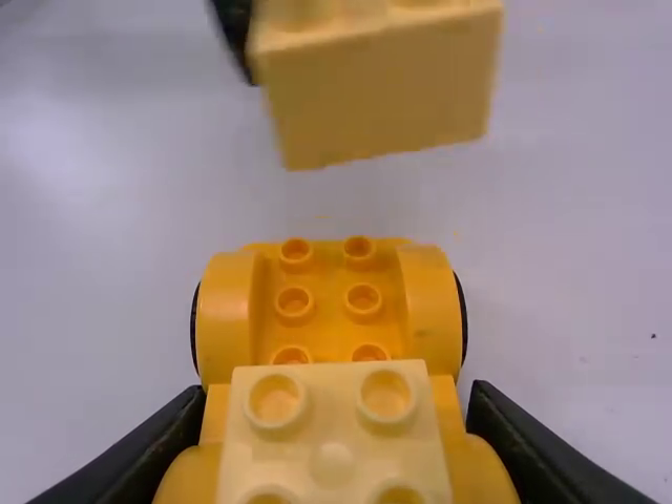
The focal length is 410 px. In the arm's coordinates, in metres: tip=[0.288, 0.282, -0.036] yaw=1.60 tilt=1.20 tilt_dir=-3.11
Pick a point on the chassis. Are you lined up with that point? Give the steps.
Chassis: pixel (227, 316)
Spot straight below the gripper: (340, 407)
Offset right in the picture ≈ -0.023 m
Offset up in the picture ≈ 0.009 m
Picture right, in the arm's axes = (cos(yaw), sin(yaw)) = (cos(1.60), sin(1.60)) = (-0.029, 1.000)
Picture up, in the arm's axes = (-sin(yaw), cos(yaw)) = (-1.000, -0.029)
Move = offset right × picture right + offset up × picture up = -0.023 × (-0.029, 1.000) + 0.009 × (-1.000, -0.029) = (-0.008, -0.023) m
Goal = tip + move = (0.288, 0.282) + (-0.008, -0.023) = (0.280, 0.259) m
Length of the move = √((-0.008)² + (-0.023)²) = 0.024 m
Lined up (within 0.02 m)? 0.024 ≥ 0.02, so no
